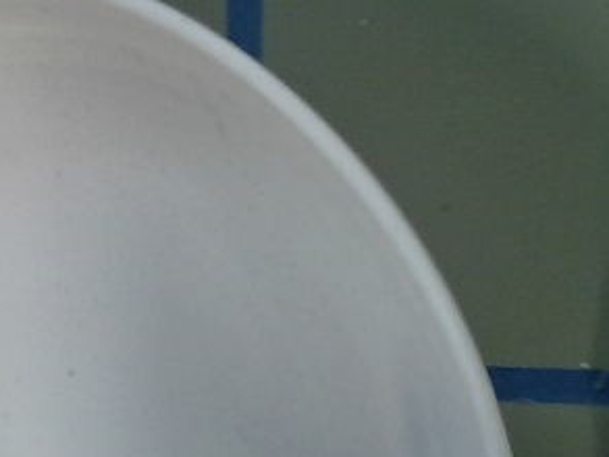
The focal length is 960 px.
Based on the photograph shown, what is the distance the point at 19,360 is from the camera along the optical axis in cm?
21.2

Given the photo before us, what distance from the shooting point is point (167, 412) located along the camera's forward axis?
0.665ft

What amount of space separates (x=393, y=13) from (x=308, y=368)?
0.359ft

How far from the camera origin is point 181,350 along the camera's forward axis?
0.20 m

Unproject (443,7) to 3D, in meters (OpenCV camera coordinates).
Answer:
(0.036, -0.058, 0.249)

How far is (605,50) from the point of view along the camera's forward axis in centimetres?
24.1

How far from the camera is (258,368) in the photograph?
7.54 inches

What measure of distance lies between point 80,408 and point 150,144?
0.195 feet

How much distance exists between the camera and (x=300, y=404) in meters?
0.19

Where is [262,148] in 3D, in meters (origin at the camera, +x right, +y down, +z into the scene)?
(-0.007, -0.015, 0.180)

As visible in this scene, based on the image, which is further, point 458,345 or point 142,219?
point 142,219

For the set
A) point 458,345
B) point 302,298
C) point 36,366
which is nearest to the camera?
point 458,345

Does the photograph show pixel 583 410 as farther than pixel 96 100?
Yes

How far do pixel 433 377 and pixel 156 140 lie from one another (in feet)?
0.23

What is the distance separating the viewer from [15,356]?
212 millimetres

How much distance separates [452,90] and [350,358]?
0.323ft

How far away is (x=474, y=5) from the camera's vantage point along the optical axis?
24.8 cm

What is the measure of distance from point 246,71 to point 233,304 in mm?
46

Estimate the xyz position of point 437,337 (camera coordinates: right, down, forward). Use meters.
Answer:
(0.023, 0.019, 0.168)

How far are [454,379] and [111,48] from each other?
0.284ft

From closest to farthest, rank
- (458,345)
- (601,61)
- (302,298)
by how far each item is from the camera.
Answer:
(458,345), (302,298), (601,61)

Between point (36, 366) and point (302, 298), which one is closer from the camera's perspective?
point (302, 298)

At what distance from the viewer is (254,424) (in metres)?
0.19
